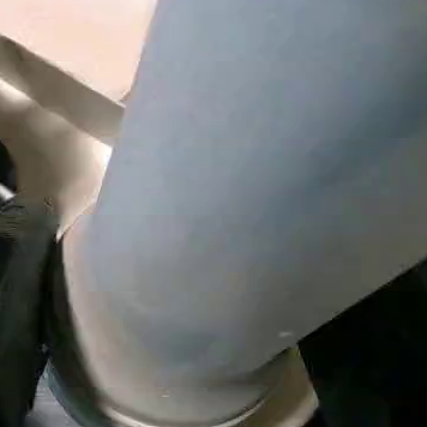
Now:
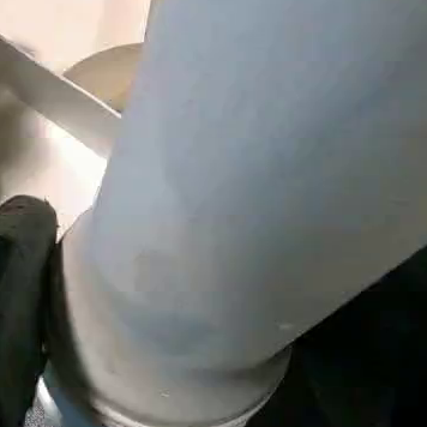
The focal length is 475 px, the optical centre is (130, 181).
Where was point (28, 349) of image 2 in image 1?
on the gripper
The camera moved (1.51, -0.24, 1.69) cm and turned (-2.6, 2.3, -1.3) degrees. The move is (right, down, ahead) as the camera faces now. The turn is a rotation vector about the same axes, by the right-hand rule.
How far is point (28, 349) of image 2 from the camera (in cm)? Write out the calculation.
Same point in image 1: it moves with the camera, so can't triangulate
Estimated depth ~ 7.8 cm
